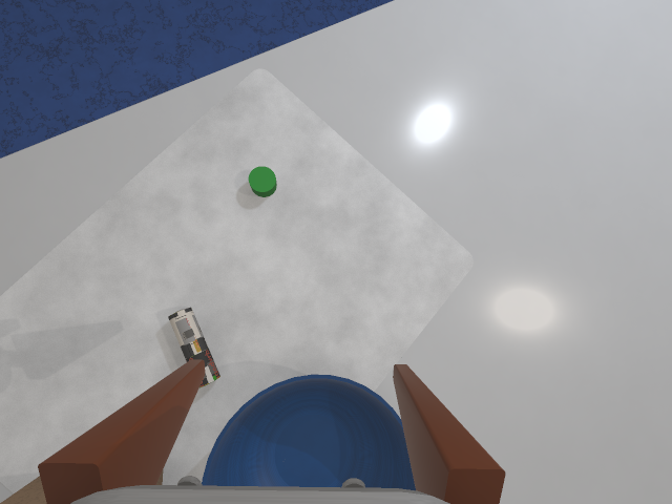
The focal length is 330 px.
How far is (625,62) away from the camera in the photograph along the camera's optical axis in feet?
1.378

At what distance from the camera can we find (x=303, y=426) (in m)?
0.308

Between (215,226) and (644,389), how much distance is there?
494mm

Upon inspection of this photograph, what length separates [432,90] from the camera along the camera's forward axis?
380mm

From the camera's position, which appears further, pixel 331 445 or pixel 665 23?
pixel 665 23

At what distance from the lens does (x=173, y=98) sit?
0.342 meters

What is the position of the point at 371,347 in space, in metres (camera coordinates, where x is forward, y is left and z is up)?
(0.330, -0.036, -0.096)

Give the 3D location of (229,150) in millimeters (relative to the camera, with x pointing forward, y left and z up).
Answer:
(340, 111, 105)

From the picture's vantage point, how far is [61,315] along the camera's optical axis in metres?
0.300

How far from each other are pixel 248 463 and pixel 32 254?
27.7 cm

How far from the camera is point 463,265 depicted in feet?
1.163

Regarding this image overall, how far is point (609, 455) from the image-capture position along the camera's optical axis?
34.6 centimetres

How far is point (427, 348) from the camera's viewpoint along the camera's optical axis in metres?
0.338

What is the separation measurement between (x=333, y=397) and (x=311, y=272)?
12.0cm

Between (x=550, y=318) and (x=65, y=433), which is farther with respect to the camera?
(x=550, y=318)

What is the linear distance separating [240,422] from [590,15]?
24.59 inches

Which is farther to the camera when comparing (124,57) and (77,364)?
(124,57)

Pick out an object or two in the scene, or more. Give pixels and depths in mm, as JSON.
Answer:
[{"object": "cap", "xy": [263, 181], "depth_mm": 323}, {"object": "bowl", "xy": [312, 438], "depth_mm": 308}, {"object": "battery", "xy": [193, 342], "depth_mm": 292}]
